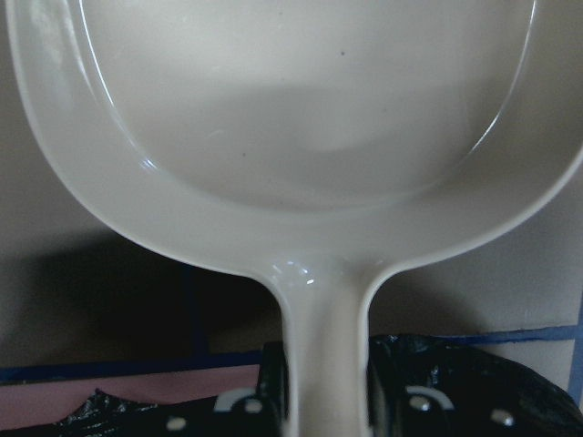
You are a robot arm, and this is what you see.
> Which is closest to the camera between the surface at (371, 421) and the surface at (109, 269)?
The surface at (371, 421)
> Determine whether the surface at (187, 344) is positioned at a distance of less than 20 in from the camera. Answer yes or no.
Yes
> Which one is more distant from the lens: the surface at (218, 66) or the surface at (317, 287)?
The surface at (218, 66)
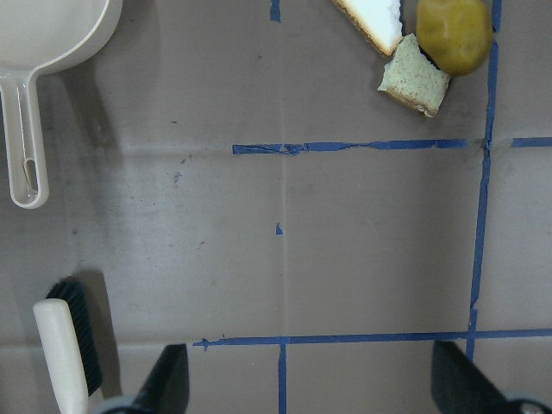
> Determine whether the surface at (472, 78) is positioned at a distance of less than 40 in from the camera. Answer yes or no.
Yes
